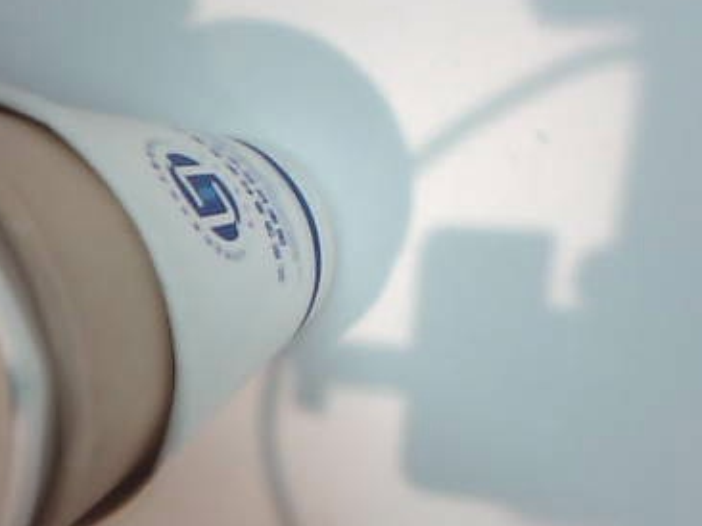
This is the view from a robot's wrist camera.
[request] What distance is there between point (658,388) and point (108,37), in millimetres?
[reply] Around 150 mm, point to point.
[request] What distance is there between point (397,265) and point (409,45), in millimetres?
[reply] Around 49 mm, point to point.
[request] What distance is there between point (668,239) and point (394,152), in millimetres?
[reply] Around 61 mm, point to point.
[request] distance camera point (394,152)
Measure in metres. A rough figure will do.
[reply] 0.20 m.
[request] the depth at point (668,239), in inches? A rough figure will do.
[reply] Looks like 7 in.
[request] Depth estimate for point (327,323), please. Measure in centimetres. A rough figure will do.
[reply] 21 cm or so.
